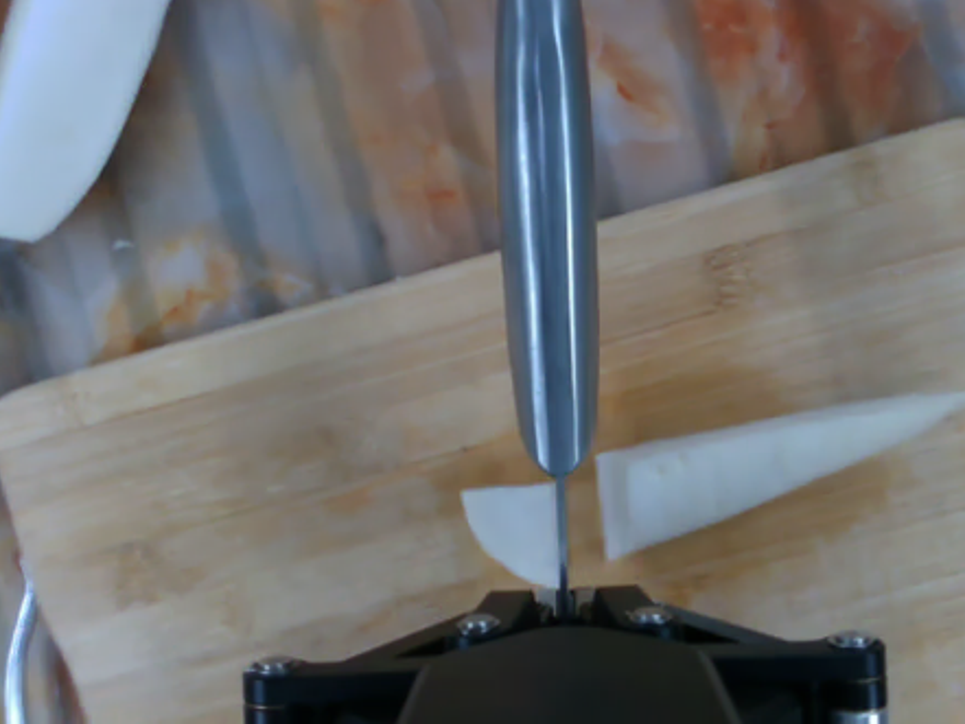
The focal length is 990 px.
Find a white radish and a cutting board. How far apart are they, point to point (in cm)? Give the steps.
White radish: at (773, 473), depth ≈ 30.1 cm
Cutting board: at (259, 506), depth ≈ 32.3 cm
Difference in the image plane ≈ 16.4 cm
Depth difference = 32.3 - 30.1 = 2.2 cm
Distance = sqrt(difference in the image plane^2 + depth difference^2) = sqrt(16.4^2 + 2.2^2) = 16.5 cm
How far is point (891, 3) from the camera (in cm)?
33.0
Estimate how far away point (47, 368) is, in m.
0.339
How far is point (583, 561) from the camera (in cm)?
32.0
